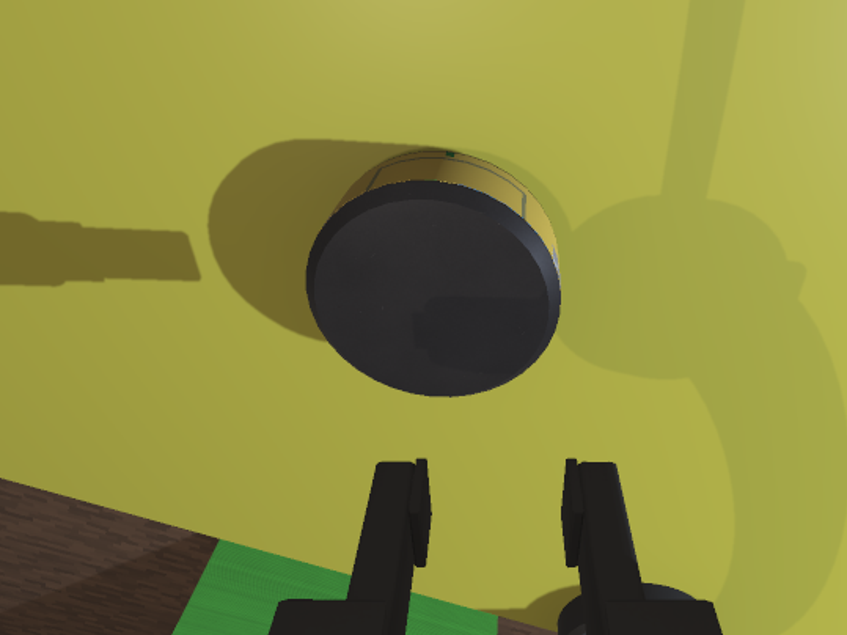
From the fingertips, the distance to the can comes to 0.07 metres.
For the fingers to line up with the spot at column 120, row 335, the hand should shift 0.16 metres to the left.
The lateral correction needed for the spot at column 678, row 263 is to the right.
Measured at the fingertips, my distance to the spot at column 304, row 46 is 0.14 metres.
The axial distance from the jaws to the spot at column 120, row 335 is 0.11 metres.
In the gripper's forward direction, the gap from the tips to the spot at column 678, row 263 measures 0.10 metres.
